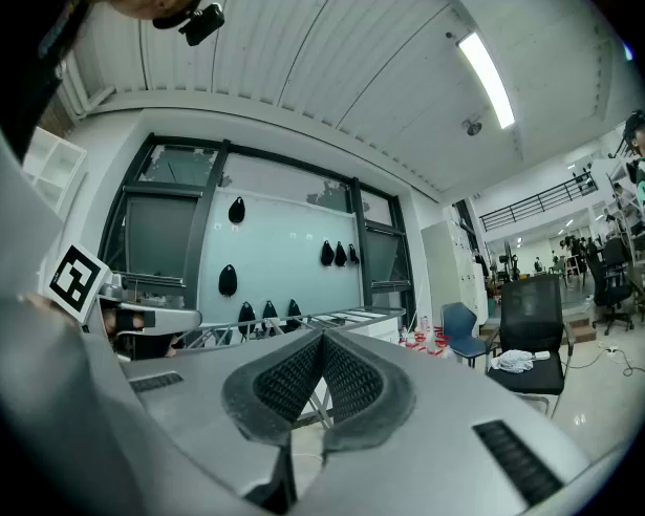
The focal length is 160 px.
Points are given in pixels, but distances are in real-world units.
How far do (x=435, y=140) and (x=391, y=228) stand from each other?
1.411 meters

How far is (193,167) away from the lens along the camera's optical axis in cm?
120.4

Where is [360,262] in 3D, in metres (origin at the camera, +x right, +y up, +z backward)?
(0.444, -0.057, -1.836)

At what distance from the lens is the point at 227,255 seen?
1234mm

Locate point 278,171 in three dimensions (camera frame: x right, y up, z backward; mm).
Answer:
(-506, 989, -1640)

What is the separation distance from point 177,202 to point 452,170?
12.547ft

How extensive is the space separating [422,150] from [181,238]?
9.974 feet

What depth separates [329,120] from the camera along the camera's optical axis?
145.0 centimetres

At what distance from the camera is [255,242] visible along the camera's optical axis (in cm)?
136.9

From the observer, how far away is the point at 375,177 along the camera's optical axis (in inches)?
81.01

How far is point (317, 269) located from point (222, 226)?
981mm

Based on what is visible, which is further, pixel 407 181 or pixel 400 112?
pixel 407 181

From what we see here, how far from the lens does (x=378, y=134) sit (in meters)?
1.620

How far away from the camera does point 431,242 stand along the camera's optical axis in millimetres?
1929

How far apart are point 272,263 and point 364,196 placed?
5.566 feet

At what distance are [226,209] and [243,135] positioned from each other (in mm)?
819

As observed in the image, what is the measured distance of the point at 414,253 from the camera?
2.157 meters

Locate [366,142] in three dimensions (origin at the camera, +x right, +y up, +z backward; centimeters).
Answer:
(57.8, 151.2, -174.7)

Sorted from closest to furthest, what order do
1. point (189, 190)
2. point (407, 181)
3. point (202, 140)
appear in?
point (189, 190)
point (202, 140)
point (407, 181)

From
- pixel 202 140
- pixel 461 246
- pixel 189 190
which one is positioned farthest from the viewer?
pixel 461 246

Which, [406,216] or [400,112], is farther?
[406,216]

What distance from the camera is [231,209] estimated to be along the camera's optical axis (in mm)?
1283
